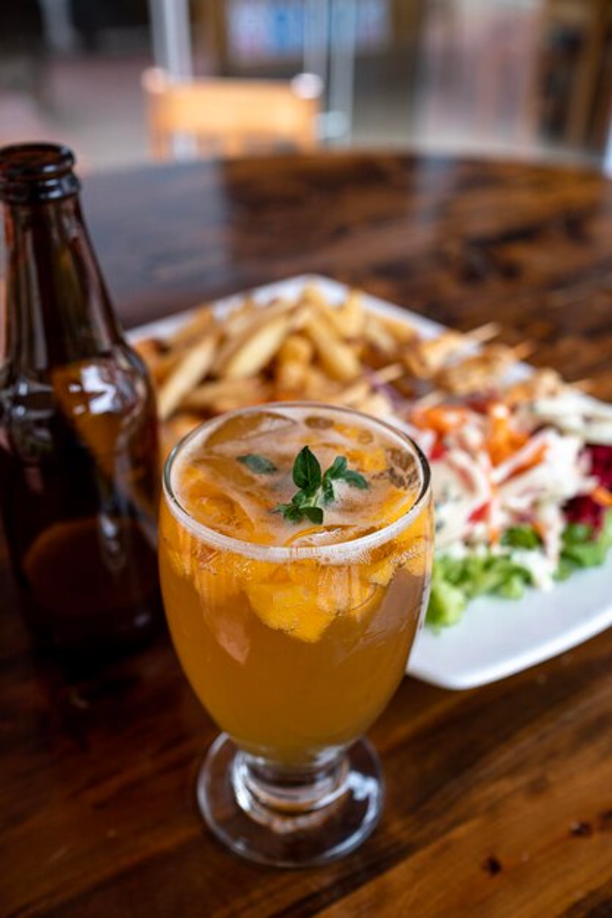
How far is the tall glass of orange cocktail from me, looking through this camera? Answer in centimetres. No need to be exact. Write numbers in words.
Forty-four centimetres
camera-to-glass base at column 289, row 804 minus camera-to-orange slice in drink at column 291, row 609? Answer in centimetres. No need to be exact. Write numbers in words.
Seven centimetres
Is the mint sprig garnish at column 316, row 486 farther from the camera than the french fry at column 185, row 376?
No
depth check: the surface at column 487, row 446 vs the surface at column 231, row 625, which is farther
The surface at column 487, row 446
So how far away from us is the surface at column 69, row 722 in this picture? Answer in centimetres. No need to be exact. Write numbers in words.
Fifty-four centimetres
